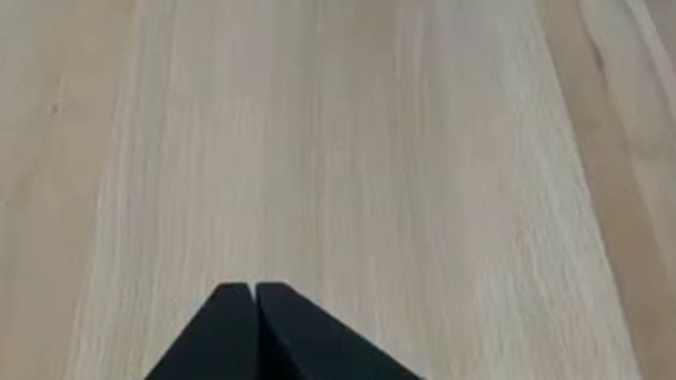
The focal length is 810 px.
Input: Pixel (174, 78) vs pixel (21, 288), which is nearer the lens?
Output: Pixel (174, 78)
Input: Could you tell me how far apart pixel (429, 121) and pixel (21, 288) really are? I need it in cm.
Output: About 26.8cm
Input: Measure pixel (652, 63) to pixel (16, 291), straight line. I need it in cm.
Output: About 44.5cm
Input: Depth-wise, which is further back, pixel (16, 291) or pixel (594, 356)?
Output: Pixel (16, 291)
